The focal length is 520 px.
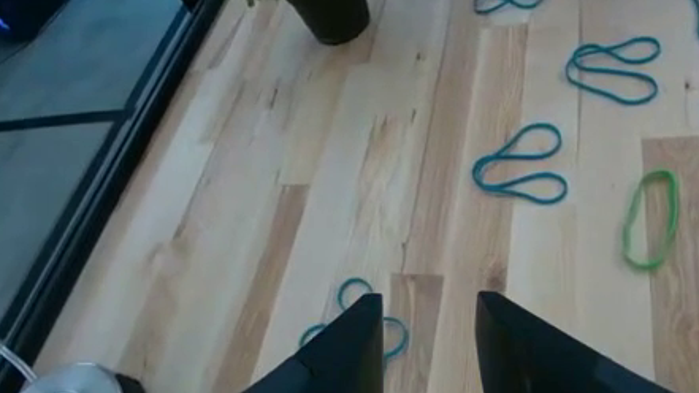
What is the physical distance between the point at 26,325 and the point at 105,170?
0.571 feet

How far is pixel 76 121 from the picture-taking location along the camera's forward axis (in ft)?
7.869

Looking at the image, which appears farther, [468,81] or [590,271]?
[468,81]

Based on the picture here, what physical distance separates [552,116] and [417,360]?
22.1cm

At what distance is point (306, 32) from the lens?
597 mm

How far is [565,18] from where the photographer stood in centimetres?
46.0

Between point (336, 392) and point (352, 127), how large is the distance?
0.426 meters

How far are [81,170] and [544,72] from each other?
214.6cm

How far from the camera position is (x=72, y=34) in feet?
9.675

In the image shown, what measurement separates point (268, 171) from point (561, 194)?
26.2cm

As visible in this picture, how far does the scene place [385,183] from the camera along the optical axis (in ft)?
1.402

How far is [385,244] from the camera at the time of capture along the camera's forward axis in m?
0.392

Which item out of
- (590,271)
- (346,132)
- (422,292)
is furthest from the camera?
(346,132)

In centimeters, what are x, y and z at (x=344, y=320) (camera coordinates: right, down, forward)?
(-0.1, 2.2, 9.0)

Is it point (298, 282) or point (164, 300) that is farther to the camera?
point (164, 300)

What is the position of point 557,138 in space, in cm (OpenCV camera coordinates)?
(16.1, -4.5, 38.9)

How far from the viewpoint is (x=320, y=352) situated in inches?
2.98

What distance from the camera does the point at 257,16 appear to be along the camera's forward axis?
0.657m

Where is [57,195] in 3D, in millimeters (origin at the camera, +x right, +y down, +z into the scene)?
(-1163, 0, 2135)

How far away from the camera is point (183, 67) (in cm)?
64.6

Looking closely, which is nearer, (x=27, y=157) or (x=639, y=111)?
(x=639, y=111)

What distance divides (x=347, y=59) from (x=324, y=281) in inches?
10.05

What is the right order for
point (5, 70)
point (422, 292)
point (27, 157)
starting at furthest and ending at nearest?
point (5, 70), point (27, 157), point (422, 292)
